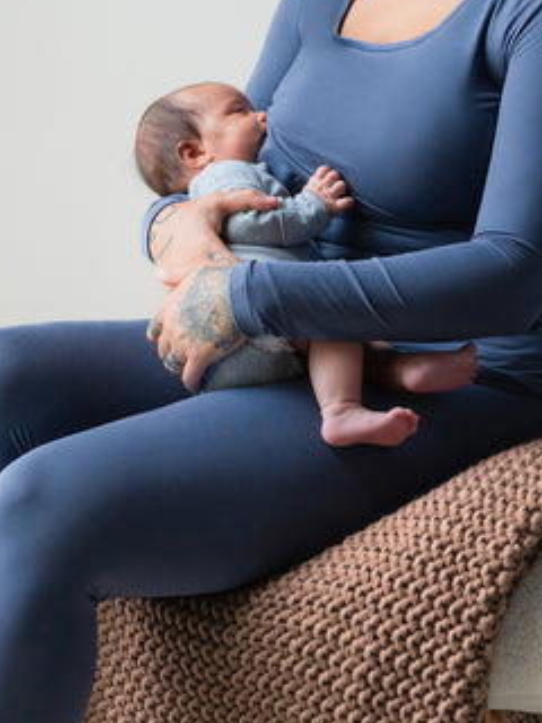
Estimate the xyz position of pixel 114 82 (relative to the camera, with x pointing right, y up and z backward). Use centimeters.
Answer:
(-22, 38, -213)

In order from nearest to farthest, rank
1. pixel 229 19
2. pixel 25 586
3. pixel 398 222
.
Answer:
1. pixel 25 586
2. pixel 398 222
3. pixel 229 19

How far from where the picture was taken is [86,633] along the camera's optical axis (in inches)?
51.7

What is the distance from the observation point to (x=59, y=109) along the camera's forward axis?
2149mm

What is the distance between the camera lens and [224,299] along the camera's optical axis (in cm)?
139

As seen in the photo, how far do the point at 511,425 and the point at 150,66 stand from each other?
891mm

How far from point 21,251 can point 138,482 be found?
95 centimetres

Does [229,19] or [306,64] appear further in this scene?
[229,19]

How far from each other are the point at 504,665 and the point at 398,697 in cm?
9

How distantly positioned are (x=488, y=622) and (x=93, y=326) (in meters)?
0.57

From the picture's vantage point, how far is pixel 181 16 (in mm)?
2113

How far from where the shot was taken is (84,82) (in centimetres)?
214

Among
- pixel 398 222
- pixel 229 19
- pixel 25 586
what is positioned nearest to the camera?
pixel 25 586

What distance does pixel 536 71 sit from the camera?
1.37m

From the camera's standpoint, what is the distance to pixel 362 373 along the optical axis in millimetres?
1426

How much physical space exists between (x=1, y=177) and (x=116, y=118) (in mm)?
185

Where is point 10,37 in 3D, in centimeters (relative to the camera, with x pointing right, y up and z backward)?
(-36, 45, -213)

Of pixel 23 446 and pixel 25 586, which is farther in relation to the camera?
pixel 23 446

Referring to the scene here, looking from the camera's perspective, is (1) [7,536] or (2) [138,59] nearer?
(1) [7,536]

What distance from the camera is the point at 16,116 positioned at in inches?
84.8

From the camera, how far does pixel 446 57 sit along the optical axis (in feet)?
4.75

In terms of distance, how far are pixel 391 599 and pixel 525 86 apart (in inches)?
18.3

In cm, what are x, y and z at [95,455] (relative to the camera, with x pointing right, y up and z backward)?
(-15, -8, -133)
